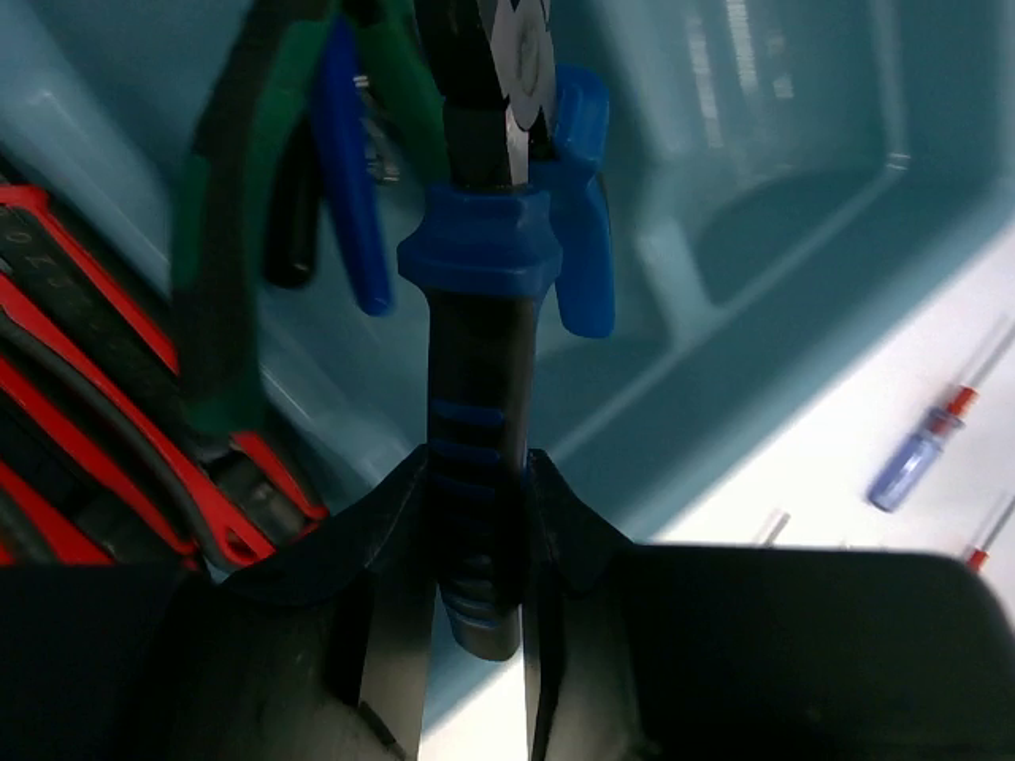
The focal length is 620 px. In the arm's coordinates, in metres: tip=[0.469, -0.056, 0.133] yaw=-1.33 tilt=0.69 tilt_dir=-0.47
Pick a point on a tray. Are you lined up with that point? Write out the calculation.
Tray: pixel (95, 129)
Going straight down, the gripper lands at: (380, 365)
Offset right in the picture ≈ -0.065 m
Offset up in the picture ≈ 0.074 m
Picture right, in the arm's axes = (cos(yaw), sin(yaw)) = (cos(-1.33), sin(-1.33)) = (0.238, -0.971)
Picture up, in the arm's axes = (-sin(yaw), cos(yaw)) = (0.971, 0.238)
Move = offset right × picture right + offset up × picture up = -0.065 × (0.238, -0.971) + 0.074 × (0.971, 0.238) = (0.056, 0.081) m
Target = tip + move = (0.469, -0.056) + (0.056, 0.081) = (0.525, 0.025) m
Length of the move = √(0.056² + 0.081²) = 0.098 m
Lined up (within 0.02 m)? 0.098 ≥ 0.02, so no
